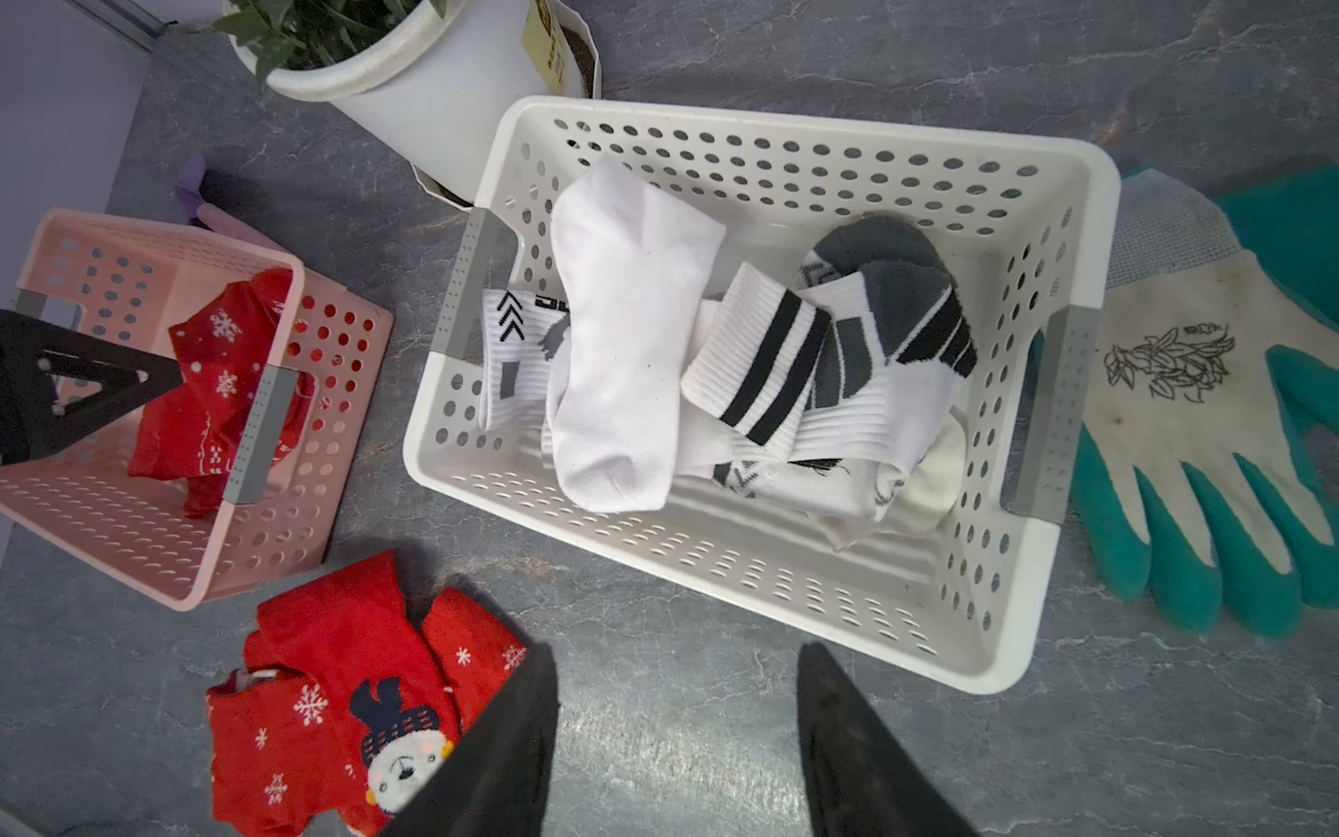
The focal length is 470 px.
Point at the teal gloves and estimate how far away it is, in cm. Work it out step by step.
Location: (1194, 405)
Edges: (1205, 197), (1205, 630)
Span in pixels = 630 − 197 = 433 px
Actual span ≈ 18.4 cm
Depth = focal length × actual span ÷ span in pixels = 470 × 18.4 ÷ 433 = 20.0 cm
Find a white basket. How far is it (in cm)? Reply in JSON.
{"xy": [797, 602], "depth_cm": 20.3}
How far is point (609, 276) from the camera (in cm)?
24.3
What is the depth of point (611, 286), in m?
0.243
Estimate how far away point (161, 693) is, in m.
0.377
